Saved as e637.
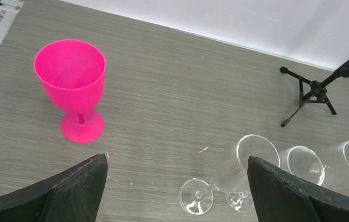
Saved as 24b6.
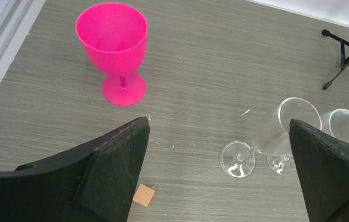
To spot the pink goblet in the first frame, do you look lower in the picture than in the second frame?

yes

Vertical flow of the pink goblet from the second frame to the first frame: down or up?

down

